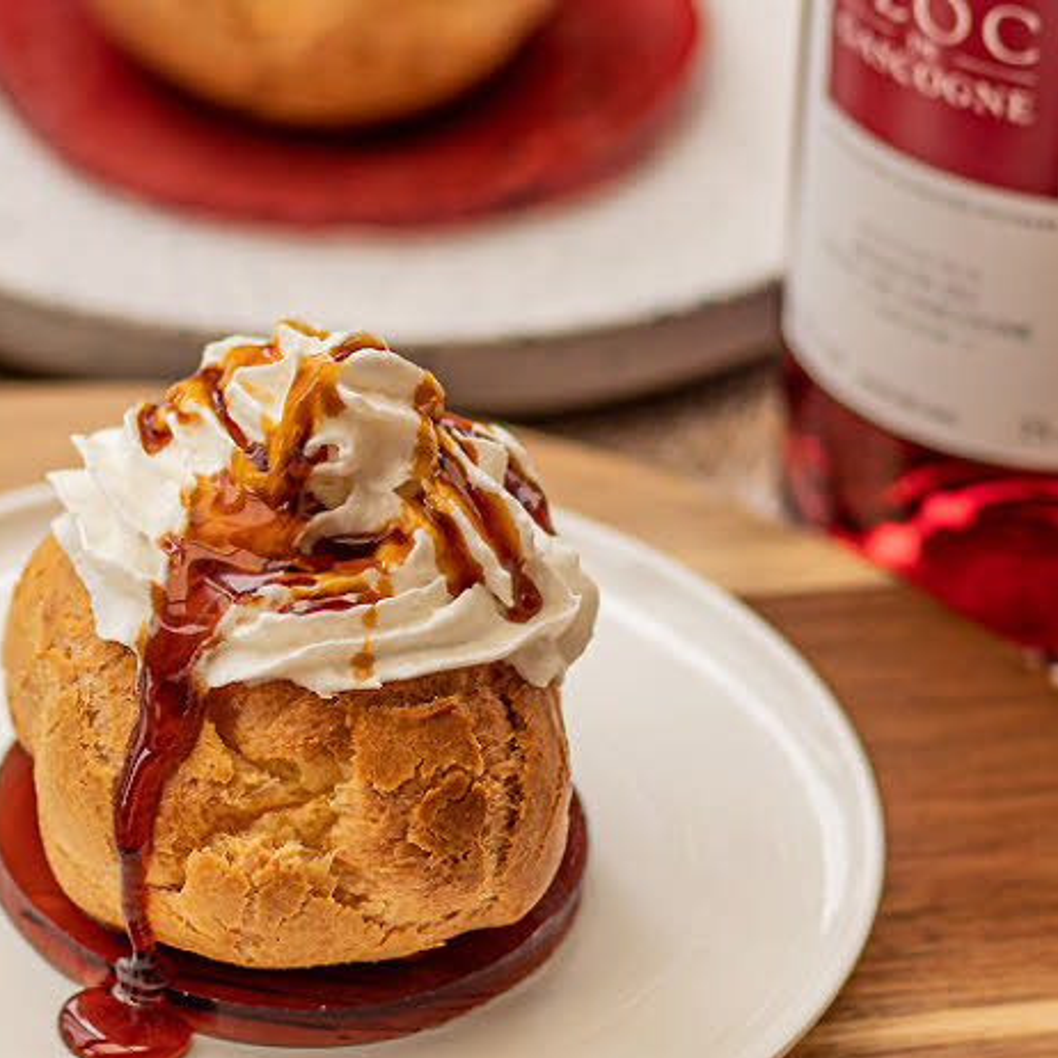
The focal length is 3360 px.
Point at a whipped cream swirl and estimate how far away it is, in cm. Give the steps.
Pixel: (346, 520)
Edge pixels: (49, 475), (594, 589)
Size in pixels = sqrt((594 - 49)^2 + (589 - 475)^2) = 557 px
Actual size ≈ 7.4 cm
Depth = focal length * actual size / size in pixels = 3360 * 7.4 / 557 = 44.6 cm
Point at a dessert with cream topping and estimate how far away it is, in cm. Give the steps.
Pixel: (298, 667)
Edge pixels: (257, 962), (346, 337)
Size in pixels = sqrt((346 - 257)^2 + (962 - 337)^2) = 631 px
Actual size ≈ 8.4 cm
Depth = focal length * actual size / size in pixels = 3360 * 8.4 / 631 = 44.7 cm
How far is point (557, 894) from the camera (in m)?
0.472
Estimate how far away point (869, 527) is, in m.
0.592
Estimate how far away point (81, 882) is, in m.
0.457
